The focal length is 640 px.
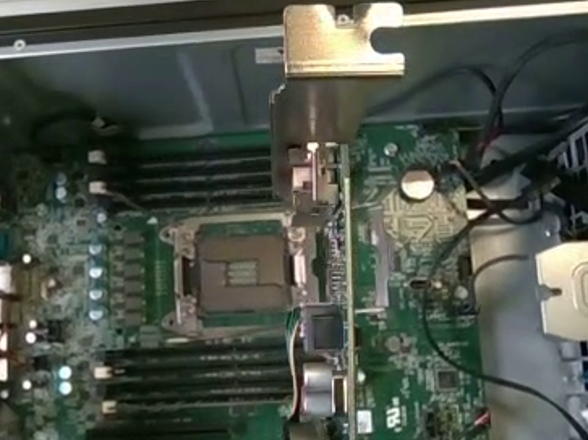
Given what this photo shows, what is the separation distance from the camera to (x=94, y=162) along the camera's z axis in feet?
1.307

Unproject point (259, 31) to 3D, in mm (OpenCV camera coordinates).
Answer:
(-15, -79, 271)

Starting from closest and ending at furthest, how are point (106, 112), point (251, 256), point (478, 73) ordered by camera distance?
point (478, 73), point (106, 112), point (251, 256)

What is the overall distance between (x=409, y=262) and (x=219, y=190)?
128 millimetres

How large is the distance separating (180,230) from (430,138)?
0.170 meters

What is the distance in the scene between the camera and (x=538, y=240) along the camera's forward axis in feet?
1.364

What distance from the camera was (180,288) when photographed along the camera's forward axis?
1.296 feet

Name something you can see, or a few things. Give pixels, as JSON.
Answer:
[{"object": "silver bracket", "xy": [344, 49]}]

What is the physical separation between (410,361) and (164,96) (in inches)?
8.40

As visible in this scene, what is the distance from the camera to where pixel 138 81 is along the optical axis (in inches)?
12.58

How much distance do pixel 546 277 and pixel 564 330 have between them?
27mm

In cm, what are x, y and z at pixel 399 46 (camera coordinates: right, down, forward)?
(4.7, -7.9, 29.7)

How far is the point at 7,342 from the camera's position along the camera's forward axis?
1.241ft

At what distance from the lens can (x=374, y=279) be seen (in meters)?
0.398

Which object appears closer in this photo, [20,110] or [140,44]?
[140,44]

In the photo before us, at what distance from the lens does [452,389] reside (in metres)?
0.387

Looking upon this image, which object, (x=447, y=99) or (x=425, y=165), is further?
(x=425, y=165)

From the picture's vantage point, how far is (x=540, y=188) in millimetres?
358
